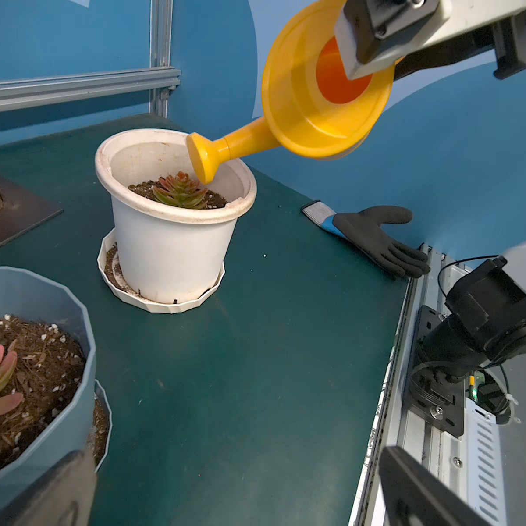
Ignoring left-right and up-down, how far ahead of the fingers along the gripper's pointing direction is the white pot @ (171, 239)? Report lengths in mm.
210 mm.
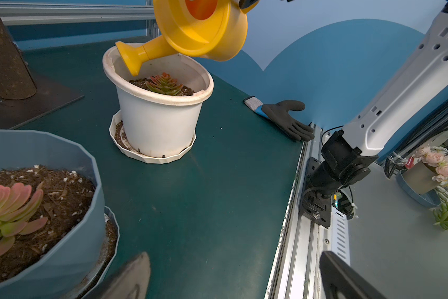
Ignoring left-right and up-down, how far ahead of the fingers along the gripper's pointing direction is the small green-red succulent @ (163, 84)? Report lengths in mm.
254 mm.
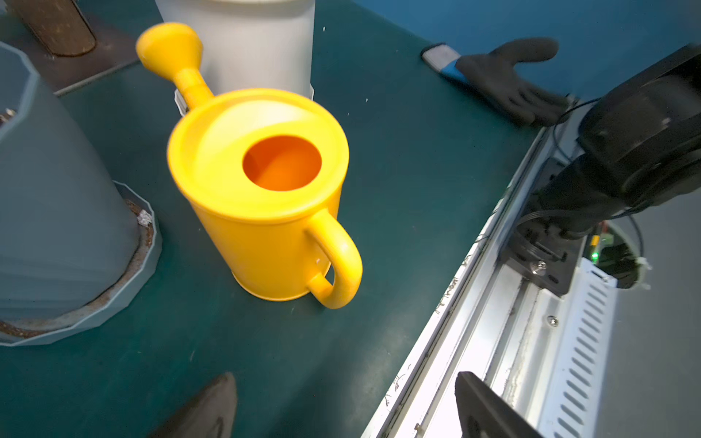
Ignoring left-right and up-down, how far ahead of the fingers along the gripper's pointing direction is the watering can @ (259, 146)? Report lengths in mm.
79 mm.
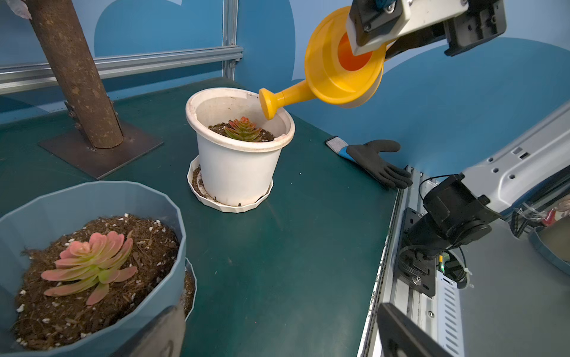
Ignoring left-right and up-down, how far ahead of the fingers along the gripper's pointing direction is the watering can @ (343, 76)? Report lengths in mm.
212 mm.
